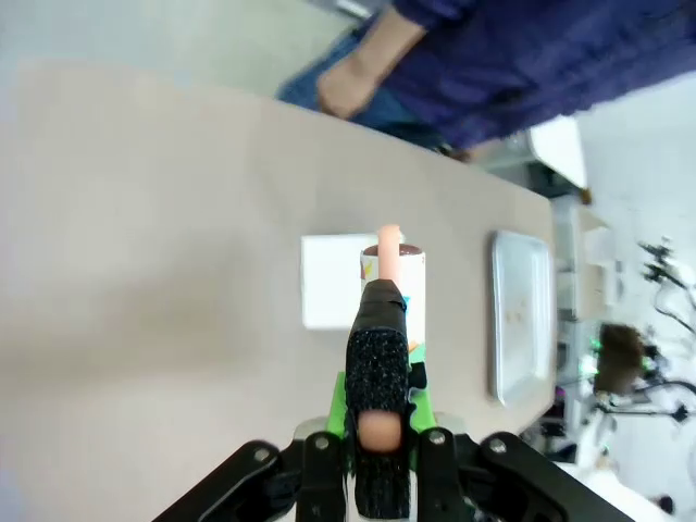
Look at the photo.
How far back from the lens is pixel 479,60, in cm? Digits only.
49

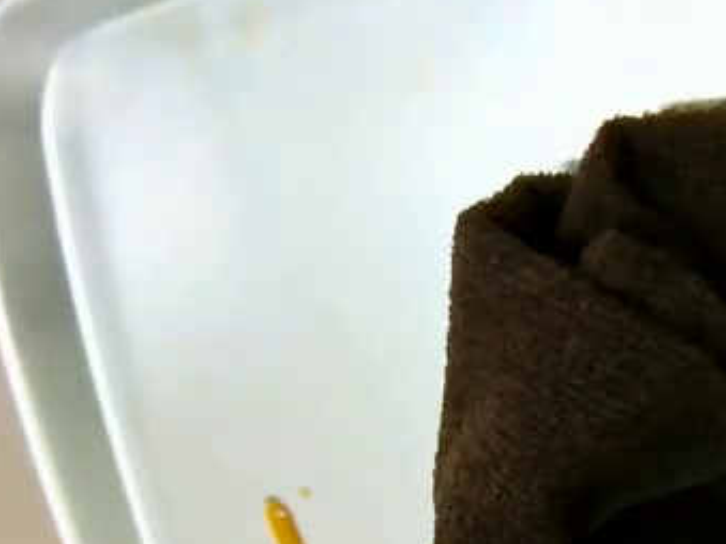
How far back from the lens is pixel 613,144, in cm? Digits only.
12

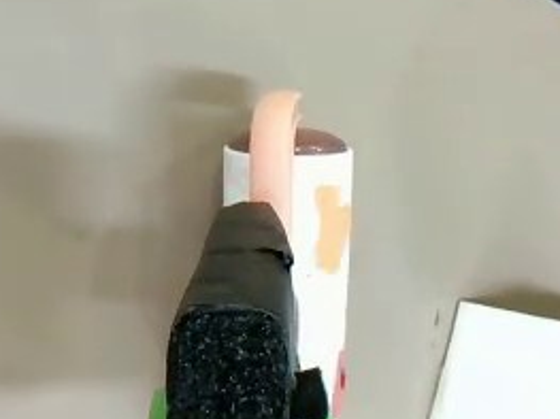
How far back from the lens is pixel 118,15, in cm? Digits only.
24

